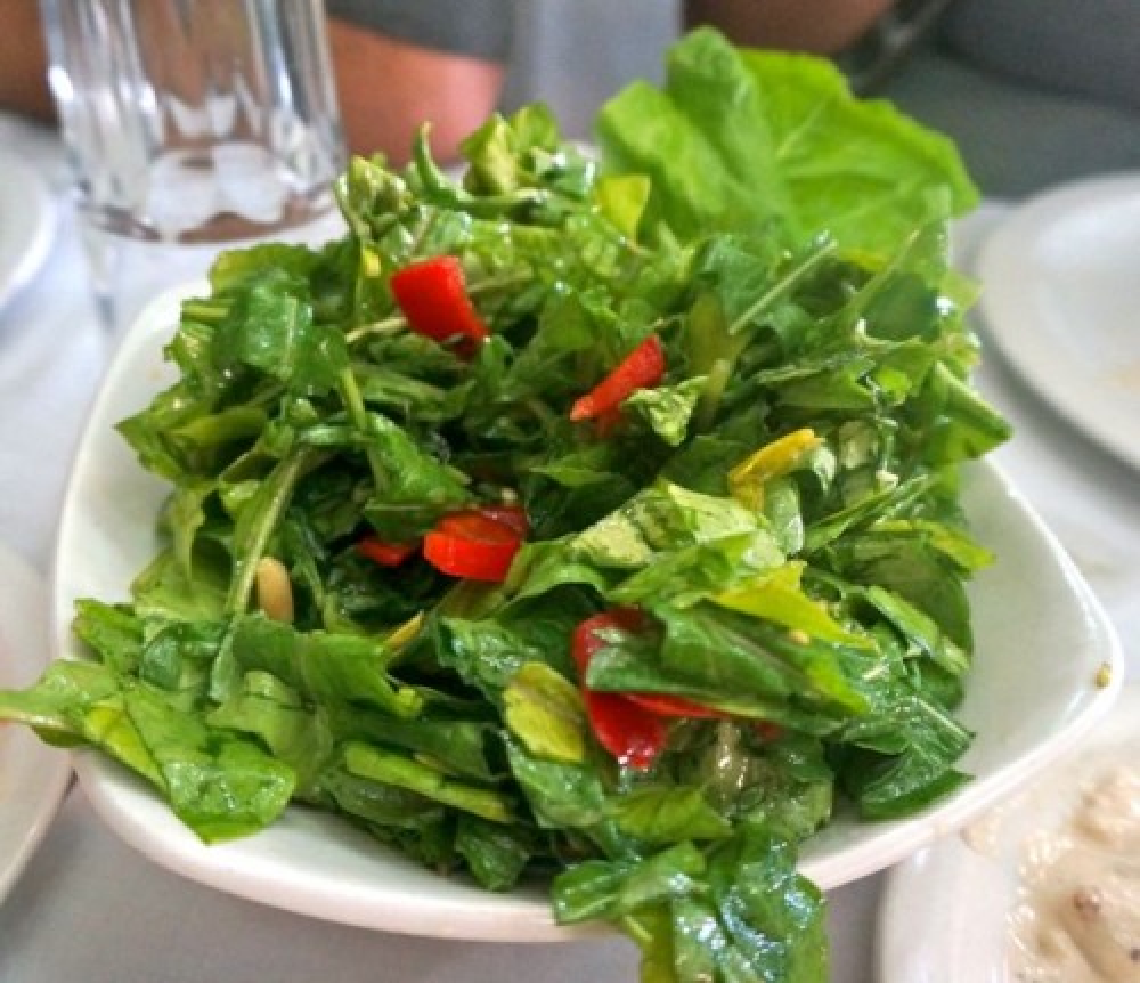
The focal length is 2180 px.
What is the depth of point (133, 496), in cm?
49.9
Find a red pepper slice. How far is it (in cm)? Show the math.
Location: (616, 708)
Edges: (596, 614), (637, 767)
Apparent size = sqrt((637 - 596)^2 + (767 - 614)^2) = 158 px
True size: about 2.9 cm
Distance = focal length * true size / apparent size = 2180 * 2.9 / 158 = 40.0 cm
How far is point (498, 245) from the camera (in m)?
0.517
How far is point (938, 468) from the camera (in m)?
0.493
